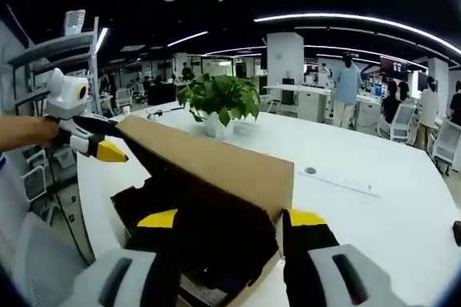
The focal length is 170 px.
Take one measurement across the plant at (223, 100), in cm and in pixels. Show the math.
Real size ≈ 35.0 cm
Opposite edges: (177, 97), (257, 103)
Size in the image = sqrt((257 - 177)^2 + (103 - 97)^2) = 80 px
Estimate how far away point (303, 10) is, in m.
2.82
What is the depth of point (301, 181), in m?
0.45
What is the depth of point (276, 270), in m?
0.21
